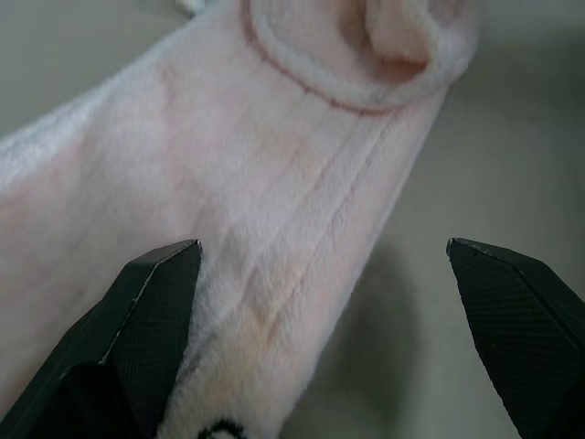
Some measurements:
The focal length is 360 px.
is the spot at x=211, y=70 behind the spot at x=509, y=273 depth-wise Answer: Yes.
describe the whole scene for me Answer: A soft, pale pink cloth runs diagonally across a plain greyish surface, with a rolled or folded part near the top. Two dark, textured gripper fingers come in from the lower left and right. A small black mark shows on the cloth at the bottom edge.
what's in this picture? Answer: A fluffy pale pink cloth lies on a plain greyish surface, with dark gripper fingers at the lower left and right.
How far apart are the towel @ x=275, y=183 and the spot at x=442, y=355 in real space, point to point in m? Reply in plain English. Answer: A straight line from the towel @ x=275, y=183 to the spot at x=442, y=355 would be 0.072 metres long.
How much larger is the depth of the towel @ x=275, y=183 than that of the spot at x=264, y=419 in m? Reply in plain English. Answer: How much farther the towel @ x=275, y=183 is than the spot at x=264, y=419 from the camera: 0.034 metres.
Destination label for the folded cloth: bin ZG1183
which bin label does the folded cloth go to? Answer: It goes to bin ZG1183.
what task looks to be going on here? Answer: It looks like the gripper is handling or about to grasp a soft cloth.
